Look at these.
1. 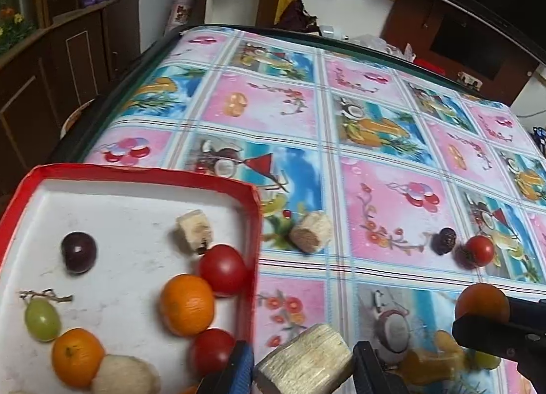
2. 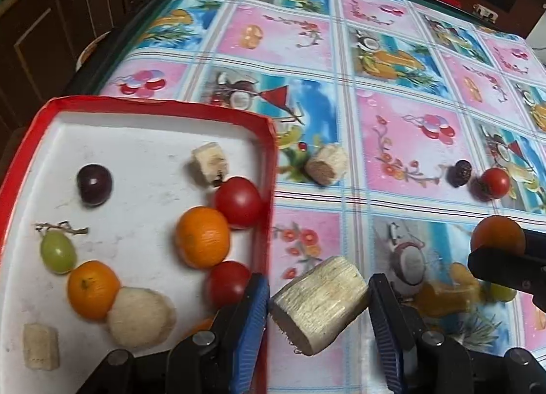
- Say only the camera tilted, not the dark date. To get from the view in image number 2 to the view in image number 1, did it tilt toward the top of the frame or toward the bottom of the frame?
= toward the top of the frame
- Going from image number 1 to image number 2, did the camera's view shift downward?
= yes
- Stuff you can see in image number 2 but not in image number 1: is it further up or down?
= down
